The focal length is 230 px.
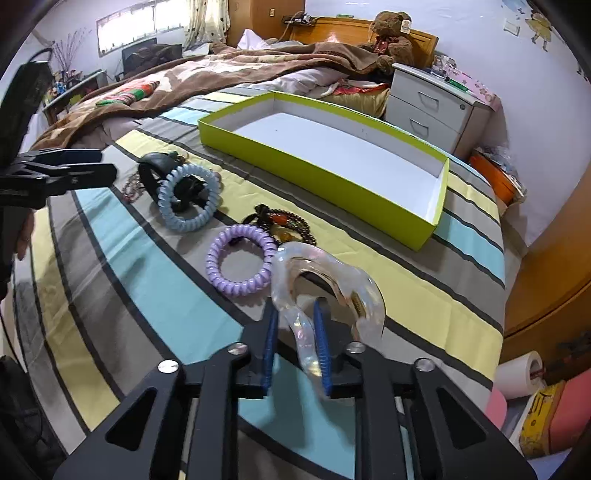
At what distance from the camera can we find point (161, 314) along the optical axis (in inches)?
5.15

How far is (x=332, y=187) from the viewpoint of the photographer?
18.2 cm

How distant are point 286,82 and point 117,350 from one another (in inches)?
31.88

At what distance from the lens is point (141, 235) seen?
0.168 metres

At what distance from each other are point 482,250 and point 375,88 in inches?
39.57

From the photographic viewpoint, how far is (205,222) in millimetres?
177

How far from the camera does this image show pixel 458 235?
0.613 ft

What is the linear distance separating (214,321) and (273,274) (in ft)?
0.172

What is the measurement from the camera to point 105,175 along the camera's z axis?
0.392ft

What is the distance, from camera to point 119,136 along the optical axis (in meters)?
0.446

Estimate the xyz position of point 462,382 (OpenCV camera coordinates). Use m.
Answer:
(0.120, 0.096, 0.107)

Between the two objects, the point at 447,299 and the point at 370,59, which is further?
the point at 370,59

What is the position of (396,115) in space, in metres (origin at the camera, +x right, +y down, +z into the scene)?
(0.471, -0.614, 0.842)

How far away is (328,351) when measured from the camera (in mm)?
77

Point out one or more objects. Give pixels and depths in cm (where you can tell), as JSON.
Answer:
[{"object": "purple coil tie", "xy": [240, 260]}, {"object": "striped tabletop", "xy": [147, 273], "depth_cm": 14.7}, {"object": "green box", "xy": [373, 199], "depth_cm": 16.4}]

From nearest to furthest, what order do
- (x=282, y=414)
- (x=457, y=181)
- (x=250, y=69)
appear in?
(x=282, y=414), (x=457, y=181), (x=250, y=69)

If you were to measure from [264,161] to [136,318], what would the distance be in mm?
178

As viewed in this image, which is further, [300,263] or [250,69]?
[250,69]
